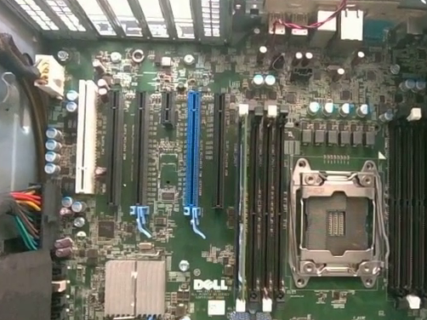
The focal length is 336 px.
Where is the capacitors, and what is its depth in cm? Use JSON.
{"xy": [268, 79], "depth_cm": 26.6}
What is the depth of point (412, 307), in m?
0.256
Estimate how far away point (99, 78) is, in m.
0.267
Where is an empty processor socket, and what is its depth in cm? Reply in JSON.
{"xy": [335, 219], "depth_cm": 27.1}
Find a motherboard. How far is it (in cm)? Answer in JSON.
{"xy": [168, 172], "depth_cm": 26.8}
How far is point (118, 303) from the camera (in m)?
0.253
